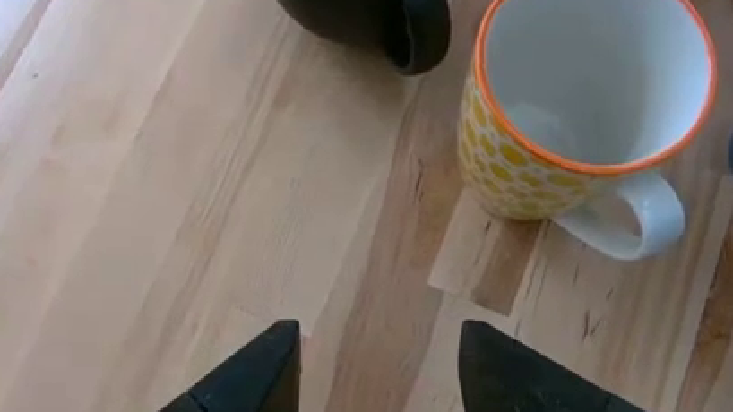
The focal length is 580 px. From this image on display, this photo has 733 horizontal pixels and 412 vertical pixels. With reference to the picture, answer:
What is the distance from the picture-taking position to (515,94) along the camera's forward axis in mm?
309

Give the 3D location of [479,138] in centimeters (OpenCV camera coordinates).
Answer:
(4.5, -2.6, 23.7)

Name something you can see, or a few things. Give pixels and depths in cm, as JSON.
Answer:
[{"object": "cream mug", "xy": [592, 90], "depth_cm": 27.9}]

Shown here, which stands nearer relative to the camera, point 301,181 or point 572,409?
point 572,409

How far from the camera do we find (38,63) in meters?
0.332

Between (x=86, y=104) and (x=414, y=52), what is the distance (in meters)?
0.192

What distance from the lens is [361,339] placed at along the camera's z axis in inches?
11.38

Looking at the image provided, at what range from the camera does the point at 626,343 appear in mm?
289

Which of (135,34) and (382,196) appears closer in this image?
(382,196)

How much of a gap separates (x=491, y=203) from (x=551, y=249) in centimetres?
4.4

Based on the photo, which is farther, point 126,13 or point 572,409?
point 126,13

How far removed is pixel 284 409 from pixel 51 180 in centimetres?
28.5

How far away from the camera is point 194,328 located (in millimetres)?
290

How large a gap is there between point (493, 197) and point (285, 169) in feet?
0.363

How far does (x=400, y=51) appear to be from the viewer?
28.6 centimetres

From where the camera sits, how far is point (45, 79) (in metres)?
0.329

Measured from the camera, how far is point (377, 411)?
0.917ft

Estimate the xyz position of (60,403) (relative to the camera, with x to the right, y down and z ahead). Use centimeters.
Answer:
(-15.6, 10.0, 27.9)
